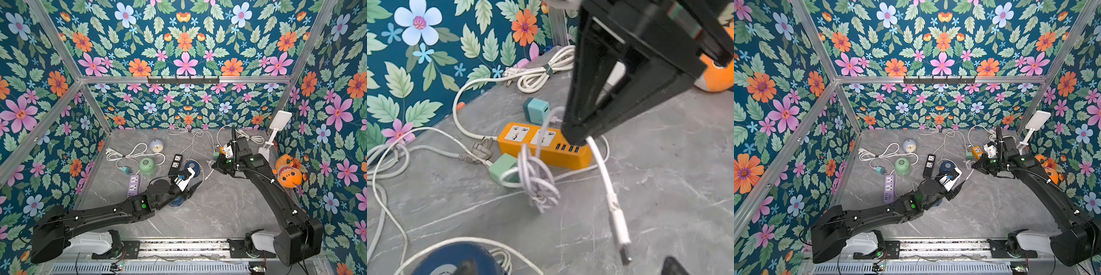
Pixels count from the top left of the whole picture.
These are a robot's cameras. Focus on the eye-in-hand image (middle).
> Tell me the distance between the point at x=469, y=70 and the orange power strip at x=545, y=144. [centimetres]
That's roughly 29.3cm.
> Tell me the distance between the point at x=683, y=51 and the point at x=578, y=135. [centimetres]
That's roughly 7.7cm.
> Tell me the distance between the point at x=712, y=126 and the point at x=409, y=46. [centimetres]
That's roughly 56.0cm.
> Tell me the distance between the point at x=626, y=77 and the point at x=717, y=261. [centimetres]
That's roughly 28.0cm.
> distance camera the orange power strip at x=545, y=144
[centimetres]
About 47.4cm from the camera.
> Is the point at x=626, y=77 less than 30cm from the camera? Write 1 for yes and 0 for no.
1
